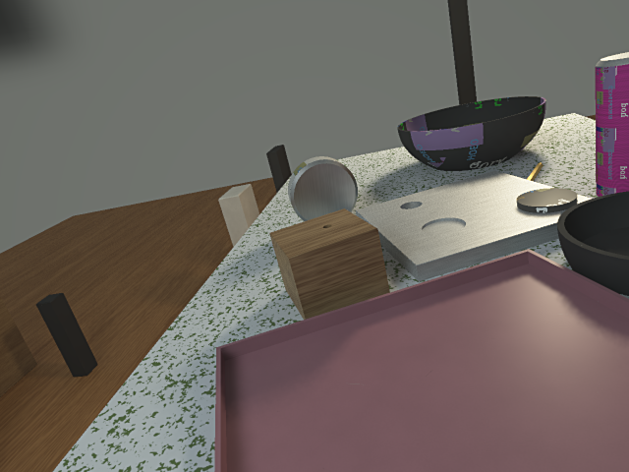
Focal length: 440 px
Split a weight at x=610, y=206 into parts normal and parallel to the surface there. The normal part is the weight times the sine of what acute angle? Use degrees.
6 deg

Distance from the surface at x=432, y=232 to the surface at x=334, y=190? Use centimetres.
15.0 centimeters

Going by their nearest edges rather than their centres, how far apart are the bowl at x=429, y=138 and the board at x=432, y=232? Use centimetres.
4.6 centimeters

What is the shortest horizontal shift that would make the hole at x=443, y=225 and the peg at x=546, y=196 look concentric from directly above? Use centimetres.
10.1 centimeters

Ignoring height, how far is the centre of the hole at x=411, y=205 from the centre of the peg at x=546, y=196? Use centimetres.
14.1 centimeters

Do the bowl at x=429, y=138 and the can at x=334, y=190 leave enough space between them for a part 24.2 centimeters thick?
No

